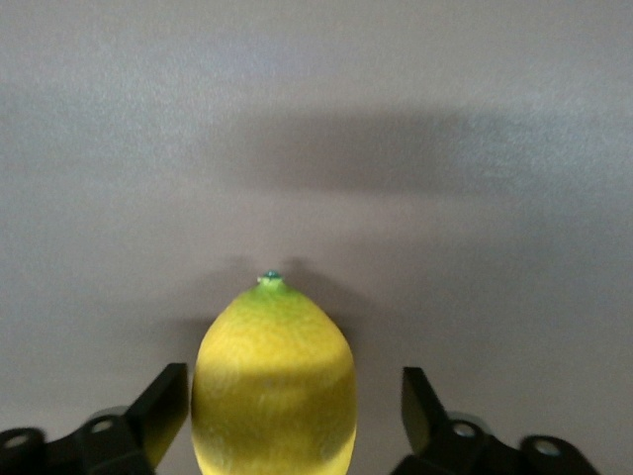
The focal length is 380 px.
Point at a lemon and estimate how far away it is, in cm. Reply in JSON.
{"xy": [273, 395], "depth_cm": 11.9}
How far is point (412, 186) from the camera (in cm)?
15.9
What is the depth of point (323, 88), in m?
0.15
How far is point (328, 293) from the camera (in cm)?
17.1
